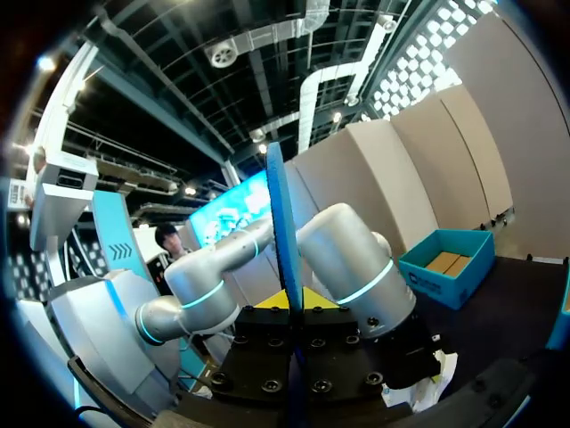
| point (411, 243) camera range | 67.7 inches |
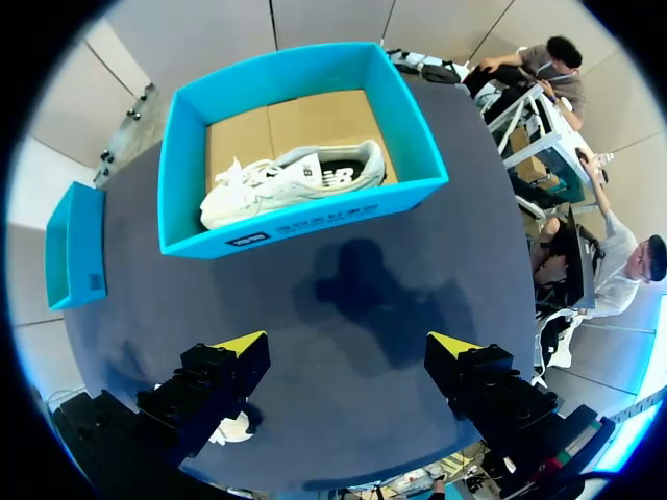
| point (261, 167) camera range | 10.3 inches |
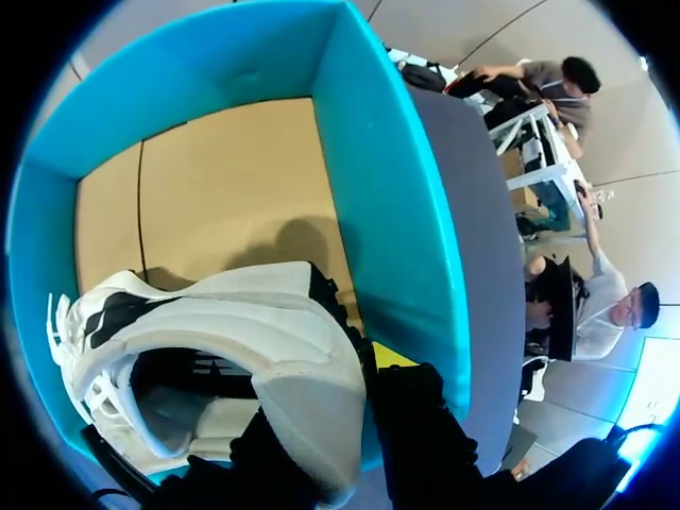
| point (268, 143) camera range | 7.5 inches |
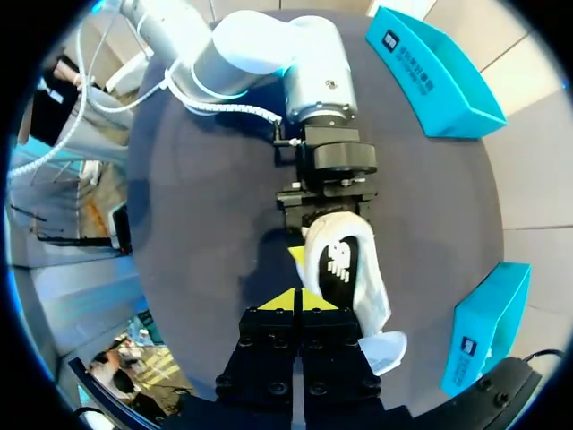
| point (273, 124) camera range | 8.6 inches |
